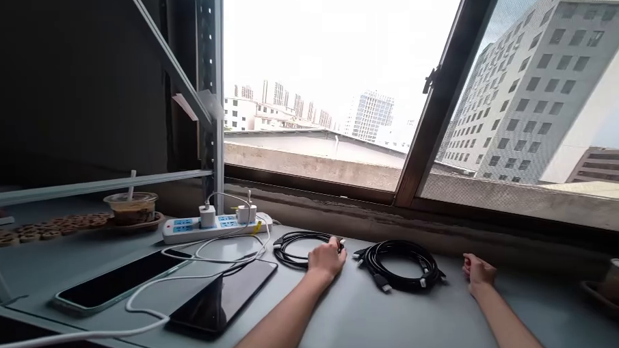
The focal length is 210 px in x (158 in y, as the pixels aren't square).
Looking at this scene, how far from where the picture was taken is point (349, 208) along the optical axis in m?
0.602

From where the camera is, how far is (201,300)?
31.5cm

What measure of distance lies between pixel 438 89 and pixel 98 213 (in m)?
1.035

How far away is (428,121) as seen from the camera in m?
0.502

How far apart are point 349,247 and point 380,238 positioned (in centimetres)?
11.6

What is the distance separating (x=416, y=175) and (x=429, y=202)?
0.114 metres

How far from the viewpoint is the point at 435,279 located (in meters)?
0.370

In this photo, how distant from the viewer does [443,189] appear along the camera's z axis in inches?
75.78

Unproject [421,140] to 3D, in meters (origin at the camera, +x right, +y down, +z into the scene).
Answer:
(0.280, -0.110, 0.514)

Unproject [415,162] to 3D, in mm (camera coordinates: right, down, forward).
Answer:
(276, -38, 527)

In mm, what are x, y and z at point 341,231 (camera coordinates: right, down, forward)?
(94, 217, 589)

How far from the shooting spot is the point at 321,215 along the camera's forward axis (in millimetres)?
624

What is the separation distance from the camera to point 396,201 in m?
0.562

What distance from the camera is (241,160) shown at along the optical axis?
256.2 centimetres

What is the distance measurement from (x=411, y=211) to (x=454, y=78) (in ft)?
1.422

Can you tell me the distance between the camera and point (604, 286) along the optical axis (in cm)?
31.2
